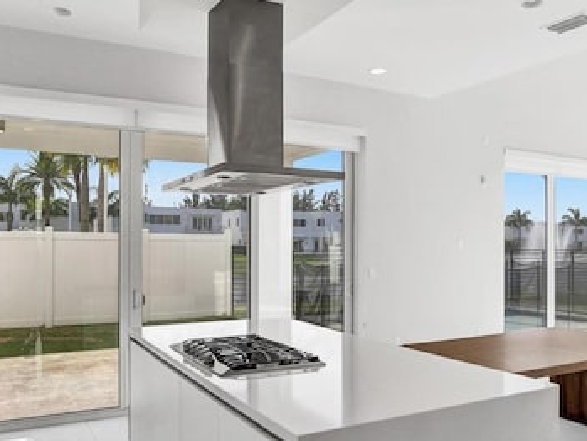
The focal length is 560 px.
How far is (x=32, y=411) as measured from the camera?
3991mm

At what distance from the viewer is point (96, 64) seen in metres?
4.17

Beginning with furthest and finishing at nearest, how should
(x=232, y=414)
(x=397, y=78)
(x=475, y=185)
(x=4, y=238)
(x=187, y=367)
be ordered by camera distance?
(x=475, y=185), (x=397, y=78), (x=4, y=238), (x=187, y=367), (x=232, y=414)

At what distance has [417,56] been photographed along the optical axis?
4.45 m

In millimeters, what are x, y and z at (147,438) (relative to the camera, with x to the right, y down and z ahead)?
(-771, 1147, 2847)

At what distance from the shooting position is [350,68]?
481cm

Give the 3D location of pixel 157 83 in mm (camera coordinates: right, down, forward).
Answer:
(-1071, -1068, 4399)

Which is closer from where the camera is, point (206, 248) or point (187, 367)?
point (187, 367)

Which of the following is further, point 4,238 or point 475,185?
point 475,185

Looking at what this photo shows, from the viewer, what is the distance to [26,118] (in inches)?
158

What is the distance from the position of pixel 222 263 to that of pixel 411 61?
2.26 metres

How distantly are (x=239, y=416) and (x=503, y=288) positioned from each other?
17.5 feet

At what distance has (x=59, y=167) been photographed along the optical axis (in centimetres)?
415

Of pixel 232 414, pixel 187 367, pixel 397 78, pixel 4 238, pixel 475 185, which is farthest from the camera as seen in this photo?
pixel 475 185

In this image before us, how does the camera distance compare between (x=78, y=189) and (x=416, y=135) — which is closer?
(x=78, y=189)

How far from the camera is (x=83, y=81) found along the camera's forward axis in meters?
4.12

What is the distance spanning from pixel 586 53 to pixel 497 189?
246cm

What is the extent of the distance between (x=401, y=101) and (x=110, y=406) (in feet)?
12.8

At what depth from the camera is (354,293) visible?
5.29m

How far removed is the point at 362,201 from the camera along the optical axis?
5.32 metres

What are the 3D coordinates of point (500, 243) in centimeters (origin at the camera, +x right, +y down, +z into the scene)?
(232, 26, 632)

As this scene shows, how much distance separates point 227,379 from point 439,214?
4.28 meters

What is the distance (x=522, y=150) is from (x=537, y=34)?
2.81 metres
